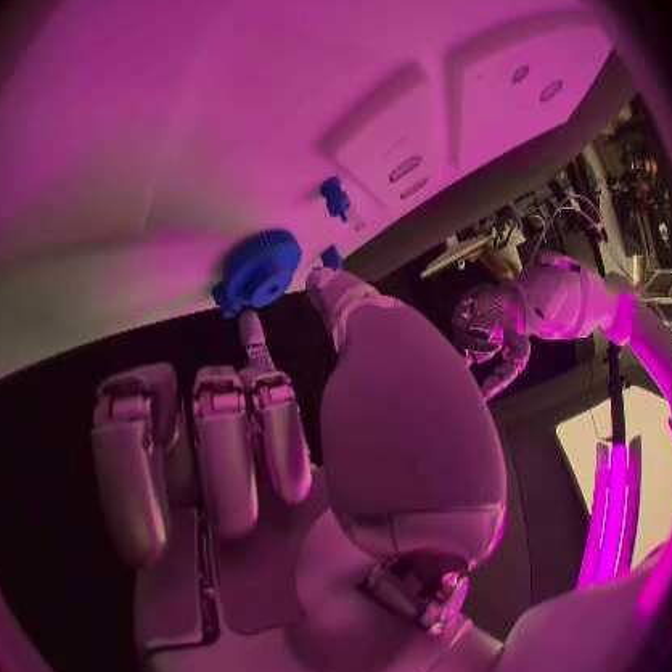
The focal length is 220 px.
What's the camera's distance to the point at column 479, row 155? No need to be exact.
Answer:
0.14 m.
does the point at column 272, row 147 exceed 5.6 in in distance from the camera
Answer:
No.
